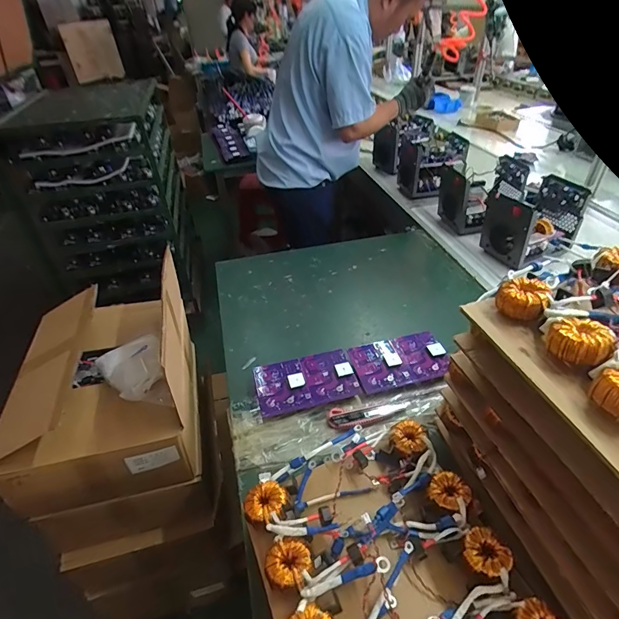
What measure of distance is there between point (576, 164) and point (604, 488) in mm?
1836

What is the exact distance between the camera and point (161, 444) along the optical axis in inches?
27.12

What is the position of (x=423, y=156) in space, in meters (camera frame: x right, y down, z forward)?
(0.414, -0.556, 1.431)

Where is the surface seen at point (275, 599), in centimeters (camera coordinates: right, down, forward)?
(-4.2, 36.2, 48.4)

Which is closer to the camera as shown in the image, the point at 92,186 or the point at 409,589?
the point at 409,589

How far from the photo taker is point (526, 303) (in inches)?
19.18

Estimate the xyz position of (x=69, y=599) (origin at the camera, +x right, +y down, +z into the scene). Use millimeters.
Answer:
(-767, 928, 1241)

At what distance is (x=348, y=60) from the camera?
47.63 inches

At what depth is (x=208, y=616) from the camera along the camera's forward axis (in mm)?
1114

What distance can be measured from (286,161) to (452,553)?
4.241 feet

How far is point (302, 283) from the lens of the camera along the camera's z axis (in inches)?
43.25

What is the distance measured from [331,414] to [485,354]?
1.014 ft

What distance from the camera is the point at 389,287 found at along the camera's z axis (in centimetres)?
106.3

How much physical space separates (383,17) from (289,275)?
0.905 meters

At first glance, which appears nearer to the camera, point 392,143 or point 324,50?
point 324,50

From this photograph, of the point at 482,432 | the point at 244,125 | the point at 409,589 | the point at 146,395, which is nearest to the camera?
the point at 409,589

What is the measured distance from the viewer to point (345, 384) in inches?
30.45

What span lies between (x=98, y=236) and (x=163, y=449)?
4.370 ft

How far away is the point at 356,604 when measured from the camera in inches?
18.18

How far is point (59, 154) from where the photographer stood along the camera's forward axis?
144.0 cm

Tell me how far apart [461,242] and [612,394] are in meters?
0.935

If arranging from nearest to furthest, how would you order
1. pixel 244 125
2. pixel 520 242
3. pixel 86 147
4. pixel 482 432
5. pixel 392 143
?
pixel 482 432 < pixel 520 242 < pixel 86 147 < pixel 392 143 < pixel 244 125
